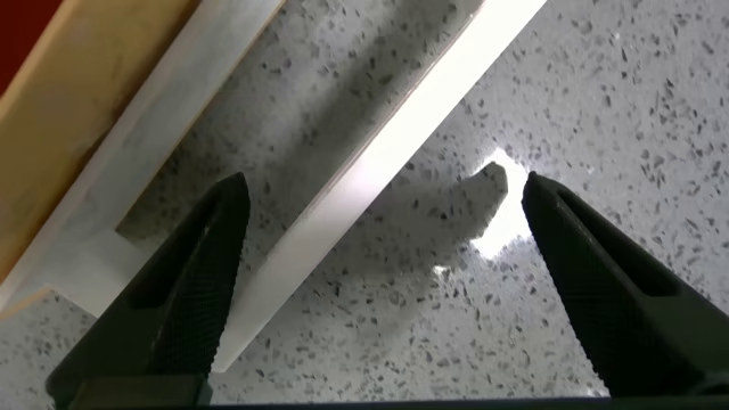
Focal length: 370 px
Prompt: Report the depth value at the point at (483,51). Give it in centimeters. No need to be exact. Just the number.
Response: 9

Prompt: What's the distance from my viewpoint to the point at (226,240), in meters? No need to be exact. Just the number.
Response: 0.10

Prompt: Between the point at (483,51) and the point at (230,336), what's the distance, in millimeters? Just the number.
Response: 105

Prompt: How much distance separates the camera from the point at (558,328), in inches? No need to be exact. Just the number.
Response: 6

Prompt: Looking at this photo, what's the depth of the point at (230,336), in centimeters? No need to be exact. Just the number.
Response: 11

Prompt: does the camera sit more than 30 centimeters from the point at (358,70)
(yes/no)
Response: no

